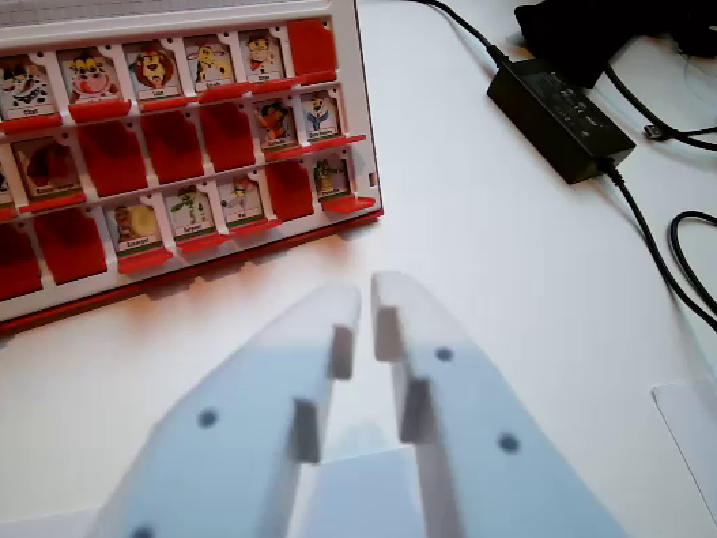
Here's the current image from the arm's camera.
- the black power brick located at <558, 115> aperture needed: 6 cm.
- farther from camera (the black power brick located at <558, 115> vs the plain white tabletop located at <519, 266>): The black power brick.
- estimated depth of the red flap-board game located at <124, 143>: 25 cm.
